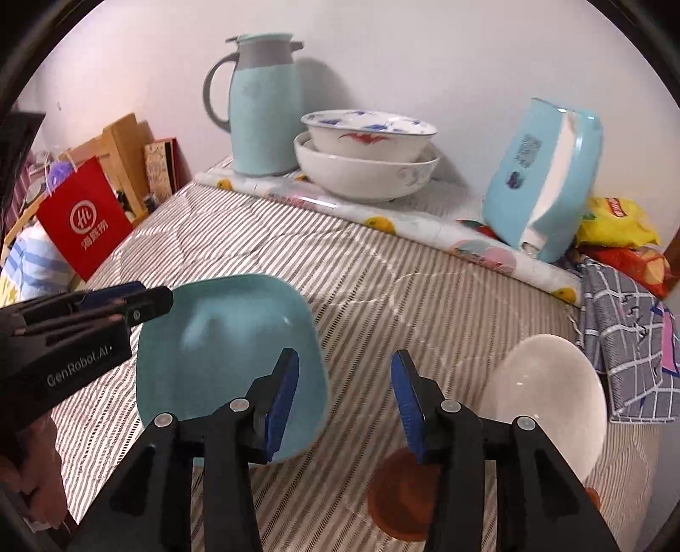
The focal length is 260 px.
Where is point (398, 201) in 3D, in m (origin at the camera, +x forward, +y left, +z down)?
(0.348, -0.075, -0.123)

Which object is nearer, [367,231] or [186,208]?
[367,231]

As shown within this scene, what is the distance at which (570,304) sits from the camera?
0.24 metres

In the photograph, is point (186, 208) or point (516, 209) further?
point (186, 208)

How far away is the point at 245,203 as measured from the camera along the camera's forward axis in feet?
1.14

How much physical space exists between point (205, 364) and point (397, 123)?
413mm

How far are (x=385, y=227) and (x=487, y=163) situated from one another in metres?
0.24

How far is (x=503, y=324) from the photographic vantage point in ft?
0.76

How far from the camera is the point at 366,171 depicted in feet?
0.84

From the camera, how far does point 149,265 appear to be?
0.27 m

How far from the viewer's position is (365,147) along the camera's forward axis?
256 millimetres

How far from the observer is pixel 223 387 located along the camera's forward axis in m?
0.18

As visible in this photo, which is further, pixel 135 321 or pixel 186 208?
pixel 186 208

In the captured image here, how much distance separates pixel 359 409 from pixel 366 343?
57 mm

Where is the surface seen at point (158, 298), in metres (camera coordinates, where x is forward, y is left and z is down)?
(0.130, 0.114, 0.005)

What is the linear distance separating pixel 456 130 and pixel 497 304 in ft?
0.94

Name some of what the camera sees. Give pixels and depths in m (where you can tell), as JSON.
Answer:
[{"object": "patterned bowl", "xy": [369, 131], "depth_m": 0.237}, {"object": "small brown dish", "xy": [399, 501], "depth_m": 0.134}, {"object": "checked cloth", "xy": [629, 339]}, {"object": "large white bowl", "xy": [365, 178], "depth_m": 0.267}, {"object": "blue square plate", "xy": [221, 339], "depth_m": 0.197}]

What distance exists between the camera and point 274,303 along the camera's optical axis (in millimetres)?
209
